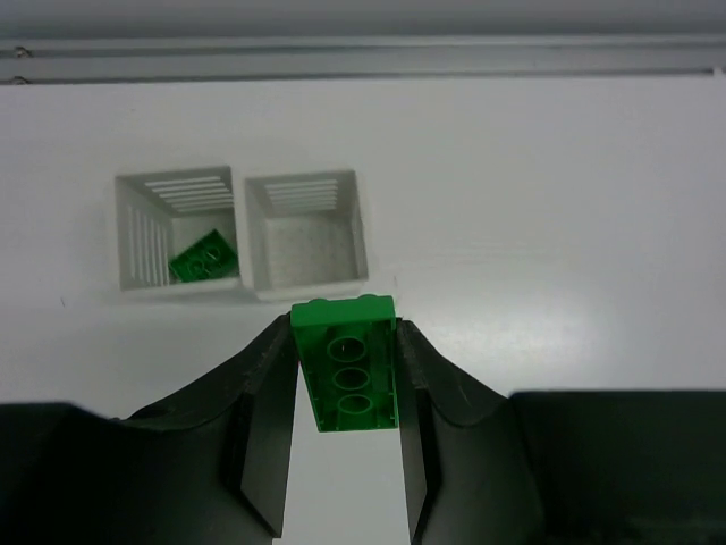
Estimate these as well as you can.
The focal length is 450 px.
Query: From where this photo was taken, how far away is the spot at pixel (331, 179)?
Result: approx. 30.8 cm
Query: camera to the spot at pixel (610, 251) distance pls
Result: approx. 41.6 cm
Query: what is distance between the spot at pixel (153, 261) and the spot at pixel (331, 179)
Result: approx. 14.7 cm
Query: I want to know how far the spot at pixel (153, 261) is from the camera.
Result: approx. 32.8 cm
